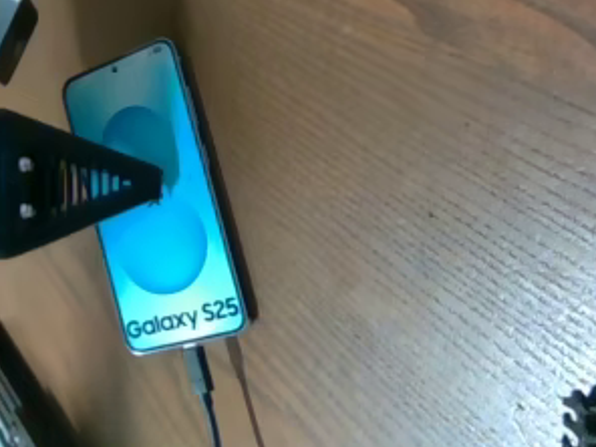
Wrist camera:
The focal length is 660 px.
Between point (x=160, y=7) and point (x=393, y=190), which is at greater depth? Point (x=160, y=7)
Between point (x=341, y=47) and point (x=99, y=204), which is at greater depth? Point (x=99, y=204)
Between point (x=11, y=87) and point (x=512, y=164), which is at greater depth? Point (x=11, y=87)
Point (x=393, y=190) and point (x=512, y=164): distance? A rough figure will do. 5 centimeters
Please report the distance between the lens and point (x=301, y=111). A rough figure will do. 26 centimeters
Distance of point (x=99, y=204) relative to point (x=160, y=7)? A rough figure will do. 10 centimeters
